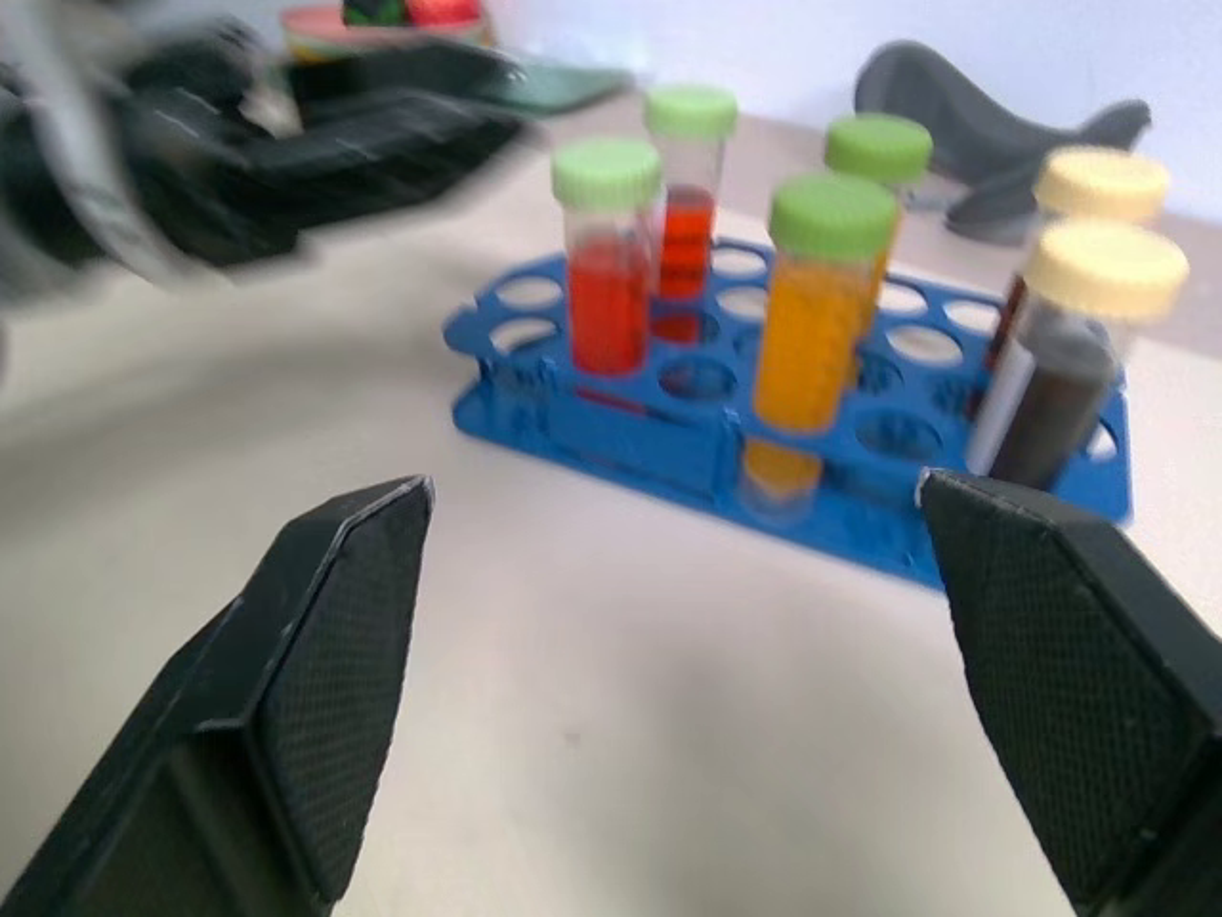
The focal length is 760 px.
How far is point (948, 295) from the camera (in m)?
0.319
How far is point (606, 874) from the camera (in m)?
0.176
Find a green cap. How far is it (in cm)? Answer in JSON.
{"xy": [837, 218], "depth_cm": 20.7}
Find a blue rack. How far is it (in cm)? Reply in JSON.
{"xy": [659, 430], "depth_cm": 26.5}
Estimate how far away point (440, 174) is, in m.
0.191
